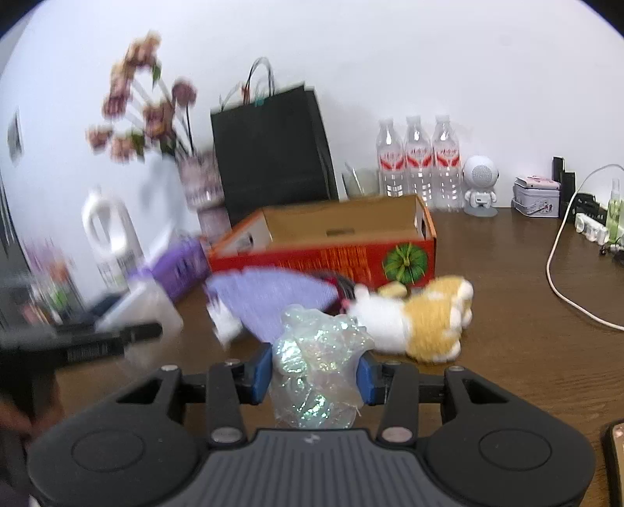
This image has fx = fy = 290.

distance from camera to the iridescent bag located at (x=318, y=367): 120 millimetres
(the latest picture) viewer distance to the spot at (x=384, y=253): 345 millimetres
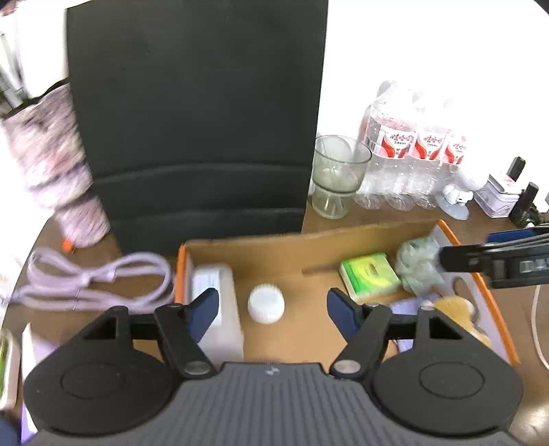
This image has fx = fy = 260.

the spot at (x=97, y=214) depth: 310 millimetres
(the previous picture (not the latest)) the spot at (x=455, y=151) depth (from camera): 517 millimetres
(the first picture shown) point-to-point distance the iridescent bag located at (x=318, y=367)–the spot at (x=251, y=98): 650 millimetres
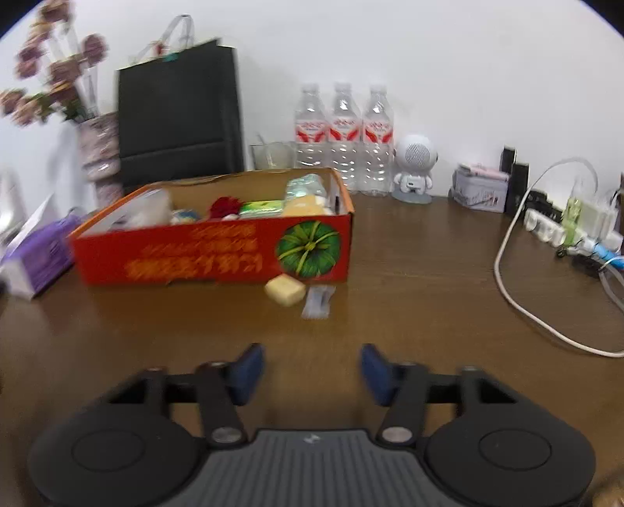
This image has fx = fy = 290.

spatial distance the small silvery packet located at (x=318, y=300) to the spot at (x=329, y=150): 356 millimetres
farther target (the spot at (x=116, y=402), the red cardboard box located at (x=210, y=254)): the red cardboard box located at (x=210, y=254)
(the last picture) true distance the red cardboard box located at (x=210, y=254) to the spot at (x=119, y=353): 124 millimetres
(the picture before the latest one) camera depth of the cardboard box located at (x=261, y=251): 271 millimetres
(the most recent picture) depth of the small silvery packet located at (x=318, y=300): 257 millimetres
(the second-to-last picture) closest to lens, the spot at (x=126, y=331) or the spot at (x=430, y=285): the spot at (x=126, y=331)
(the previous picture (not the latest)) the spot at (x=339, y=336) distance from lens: 257 millimetres
